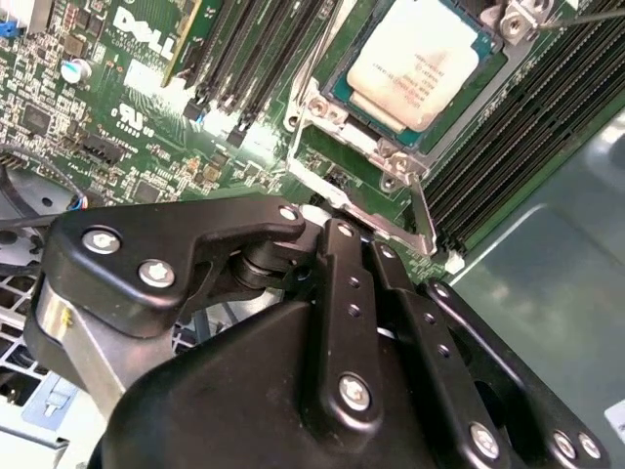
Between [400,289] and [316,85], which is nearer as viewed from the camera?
[400,289]

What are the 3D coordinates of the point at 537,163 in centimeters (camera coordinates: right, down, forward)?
(10.9, -3.3, 18.5)

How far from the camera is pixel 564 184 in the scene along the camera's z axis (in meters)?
0.182

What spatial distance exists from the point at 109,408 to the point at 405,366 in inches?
2.39

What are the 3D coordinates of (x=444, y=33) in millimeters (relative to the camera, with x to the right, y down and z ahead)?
(53, -79, 153)

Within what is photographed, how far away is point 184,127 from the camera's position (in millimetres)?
183

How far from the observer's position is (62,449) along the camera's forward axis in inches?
7.23

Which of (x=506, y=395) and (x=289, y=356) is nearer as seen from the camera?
(x=289, y=356)

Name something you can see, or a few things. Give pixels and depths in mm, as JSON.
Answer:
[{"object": "thin steel lever", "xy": [423, 210], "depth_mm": 187}, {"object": "cpu", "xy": [414, 59], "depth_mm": 157}]

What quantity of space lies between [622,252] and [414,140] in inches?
3.63

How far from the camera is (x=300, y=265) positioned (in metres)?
0.119

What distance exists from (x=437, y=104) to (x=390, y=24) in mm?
38

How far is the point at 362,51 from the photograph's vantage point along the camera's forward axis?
157mm

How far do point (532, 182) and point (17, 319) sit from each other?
275 mm

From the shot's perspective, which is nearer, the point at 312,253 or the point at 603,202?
the point at 312,253

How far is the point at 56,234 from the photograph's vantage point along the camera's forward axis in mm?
70

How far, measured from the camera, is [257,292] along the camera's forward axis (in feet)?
0.376

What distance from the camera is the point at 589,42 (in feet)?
0.518
